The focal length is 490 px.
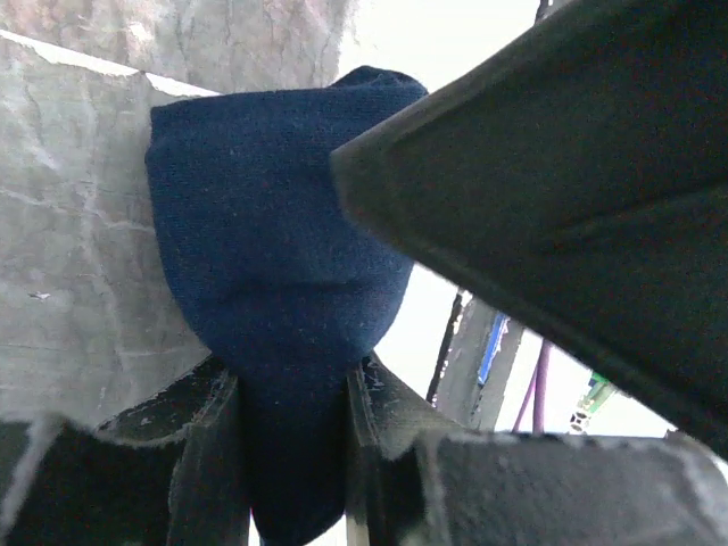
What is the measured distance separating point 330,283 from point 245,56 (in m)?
0.065

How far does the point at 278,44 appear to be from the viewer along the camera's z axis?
12.7 centimetres

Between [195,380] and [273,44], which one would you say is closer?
[195,380]

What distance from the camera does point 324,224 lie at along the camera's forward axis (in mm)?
94

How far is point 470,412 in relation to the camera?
1.123 ft

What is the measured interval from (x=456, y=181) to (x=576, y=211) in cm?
1.6

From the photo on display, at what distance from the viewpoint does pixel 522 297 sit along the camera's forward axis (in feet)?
0.218

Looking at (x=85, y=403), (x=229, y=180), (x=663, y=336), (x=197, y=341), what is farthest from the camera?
(x=197, y=341)

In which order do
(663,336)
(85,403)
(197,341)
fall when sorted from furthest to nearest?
(197,341)
(85,403)
(663,336)

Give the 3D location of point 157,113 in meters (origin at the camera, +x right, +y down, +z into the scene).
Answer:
(-0.041, -0.032, 0.095)

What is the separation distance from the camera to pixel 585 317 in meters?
0.063

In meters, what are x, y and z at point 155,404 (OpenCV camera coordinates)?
(-0.036, 0.023, 0.081)

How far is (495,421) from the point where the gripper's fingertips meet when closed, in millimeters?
290

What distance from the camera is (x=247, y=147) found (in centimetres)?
8.8

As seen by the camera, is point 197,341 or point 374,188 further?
point 197,341

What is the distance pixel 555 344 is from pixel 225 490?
0.188ft

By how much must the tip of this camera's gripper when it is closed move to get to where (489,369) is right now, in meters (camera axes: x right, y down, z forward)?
(0.103, 0.047, 0.194)

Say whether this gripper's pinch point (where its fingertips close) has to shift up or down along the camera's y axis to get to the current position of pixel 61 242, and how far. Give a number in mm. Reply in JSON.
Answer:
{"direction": "up", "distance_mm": 25}

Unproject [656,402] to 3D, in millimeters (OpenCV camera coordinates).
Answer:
(32, 14, 57)

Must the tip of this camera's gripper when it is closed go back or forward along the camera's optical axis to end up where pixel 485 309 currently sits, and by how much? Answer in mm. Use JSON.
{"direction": "forward", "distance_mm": 160}

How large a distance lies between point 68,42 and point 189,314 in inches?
2.25

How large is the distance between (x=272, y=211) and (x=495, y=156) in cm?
4.2

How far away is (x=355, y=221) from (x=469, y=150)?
0.071ft

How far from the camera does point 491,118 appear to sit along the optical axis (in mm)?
65

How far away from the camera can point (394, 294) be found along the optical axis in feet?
0.351

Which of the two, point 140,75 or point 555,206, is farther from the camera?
point 140,75

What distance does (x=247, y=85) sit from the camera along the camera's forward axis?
0.406 feet
